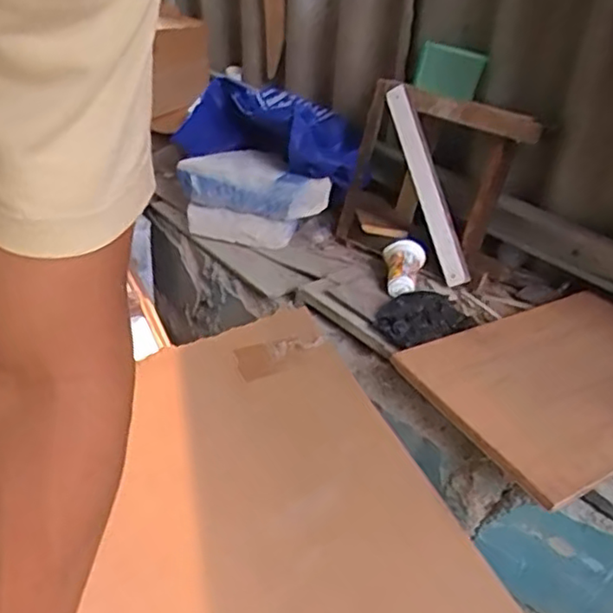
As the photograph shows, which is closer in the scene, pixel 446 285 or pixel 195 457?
pixel 195 457

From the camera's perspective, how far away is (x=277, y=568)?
24.26 inches

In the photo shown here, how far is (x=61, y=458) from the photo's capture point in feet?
1.01

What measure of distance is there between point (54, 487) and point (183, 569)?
0.27 m

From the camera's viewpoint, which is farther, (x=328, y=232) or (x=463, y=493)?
(x=328, y=232)

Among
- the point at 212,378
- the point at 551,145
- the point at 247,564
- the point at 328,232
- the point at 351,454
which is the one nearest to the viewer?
the point at 247,564

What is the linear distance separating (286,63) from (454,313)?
81.0 centimetres

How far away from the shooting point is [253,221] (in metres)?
1.25

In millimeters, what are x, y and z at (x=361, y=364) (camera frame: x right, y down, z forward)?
(86, 92, 1011)

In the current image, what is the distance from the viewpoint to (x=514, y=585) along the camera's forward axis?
0.89m

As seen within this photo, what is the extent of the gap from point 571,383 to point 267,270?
21.93 inches

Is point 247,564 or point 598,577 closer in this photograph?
point 247,564

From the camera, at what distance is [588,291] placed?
1.14 metres

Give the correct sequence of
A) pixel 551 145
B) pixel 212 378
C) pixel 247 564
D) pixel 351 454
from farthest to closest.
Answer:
pixel 551 145, pixel 351 454, pixel 212 378, pixel 247 564

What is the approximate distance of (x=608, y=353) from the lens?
102.8cm

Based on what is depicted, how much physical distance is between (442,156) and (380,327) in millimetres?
408

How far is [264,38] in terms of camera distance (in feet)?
5.10

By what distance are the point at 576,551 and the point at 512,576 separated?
110 millimetres

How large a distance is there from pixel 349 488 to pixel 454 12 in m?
0.87

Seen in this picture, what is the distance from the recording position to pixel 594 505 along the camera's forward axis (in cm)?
79.9

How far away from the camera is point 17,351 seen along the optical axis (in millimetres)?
289

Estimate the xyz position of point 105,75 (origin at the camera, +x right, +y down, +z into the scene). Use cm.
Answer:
(-7.5, -8.6, 24.1)

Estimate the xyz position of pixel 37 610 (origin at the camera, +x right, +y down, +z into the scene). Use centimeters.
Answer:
(-14.0, 15.9, 32.9)
